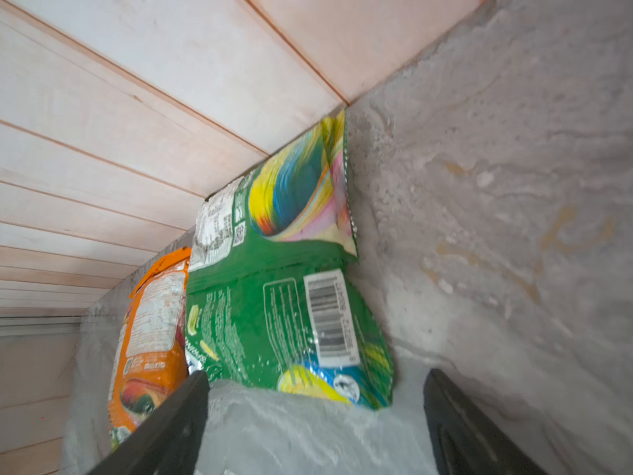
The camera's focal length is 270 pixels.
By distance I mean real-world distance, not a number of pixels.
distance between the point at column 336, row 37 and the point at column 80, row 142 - 17.7 cm
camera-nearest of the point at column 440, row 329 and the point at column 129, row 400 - The point at column 440, row 329
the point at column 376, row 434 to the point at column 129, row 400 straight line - 20.9 cm
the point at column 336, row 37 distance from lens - 12.6 cm
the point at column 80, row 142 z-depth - 17.7 cm
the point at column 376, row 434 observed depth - 11.3 cm
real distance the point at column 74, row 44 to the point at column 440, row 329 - 19.9 cm
